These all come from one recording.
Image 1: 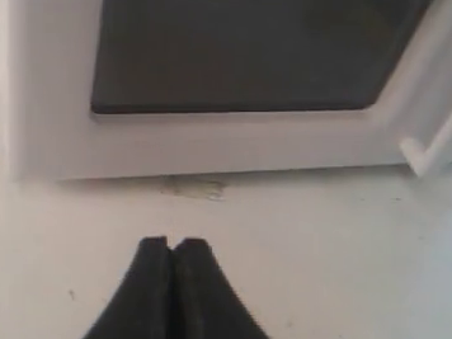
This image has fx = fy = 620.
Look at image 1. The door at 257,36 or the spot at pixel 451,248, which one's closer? The door at 257,36.
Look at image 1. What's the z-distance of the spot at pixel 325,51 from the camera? 464 mm.
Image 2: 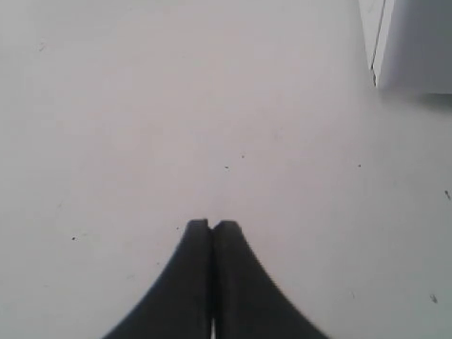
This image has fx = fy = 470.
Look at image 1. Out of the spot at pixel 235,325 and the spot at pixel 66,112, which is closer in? The spot at pixel 235,325.
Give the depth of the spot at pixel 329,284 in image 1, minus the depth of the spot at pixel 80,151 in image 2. 134 mm.
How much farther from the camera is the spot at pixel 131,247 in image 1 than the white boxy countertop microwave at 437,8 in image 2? 159 mm.
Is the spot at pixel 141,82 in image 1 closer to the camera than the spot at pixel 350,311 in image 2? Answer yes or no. No.
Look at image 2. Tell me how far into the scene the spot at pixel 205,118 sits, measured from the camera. 382 mm.
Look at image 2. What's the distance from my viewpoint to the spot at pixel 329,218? 307 mm.
